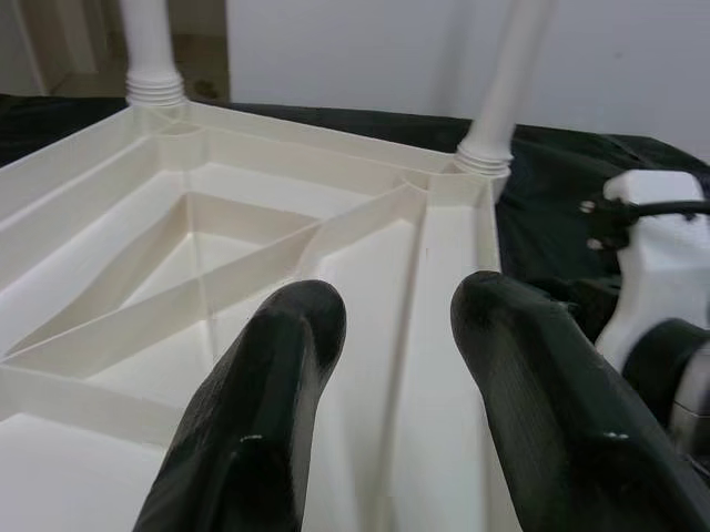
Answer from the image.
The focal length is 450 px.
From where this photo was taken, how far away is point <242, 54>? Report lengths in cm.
Approx. 48.6 centimeters
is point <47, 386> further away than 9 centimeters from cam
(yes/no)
Yes
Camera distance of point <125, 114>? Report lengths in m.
Approx. 0.355 meters
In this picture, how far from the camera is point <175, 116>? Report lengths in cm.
Approx. 37.3 centimeters
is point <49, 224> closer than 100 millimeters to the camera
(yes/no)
No
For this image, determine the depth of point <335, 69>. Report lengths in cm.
Approx. 51.2 centimeters
